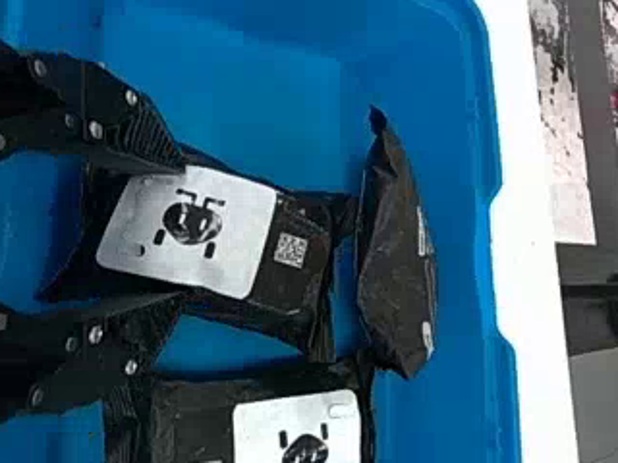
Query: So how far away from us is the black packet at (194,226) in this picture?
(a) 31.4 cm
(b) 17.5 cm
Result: b
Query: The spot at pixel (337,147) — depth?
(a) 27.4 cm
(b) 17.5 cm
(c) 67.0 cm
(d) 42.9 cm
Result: a
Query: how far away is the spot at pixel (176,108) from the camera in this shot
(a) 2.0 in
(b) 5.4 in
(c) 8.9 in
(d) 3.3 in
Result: c
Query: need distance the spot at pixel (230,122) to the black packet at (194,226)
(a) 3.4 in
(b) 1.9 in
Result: a
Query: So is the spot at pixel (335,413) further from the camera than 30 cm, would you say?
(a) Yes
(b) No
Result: b
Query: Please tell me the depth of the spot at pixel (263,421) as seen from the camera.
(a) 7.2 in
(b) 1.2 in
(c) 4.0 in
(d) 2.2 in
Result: a
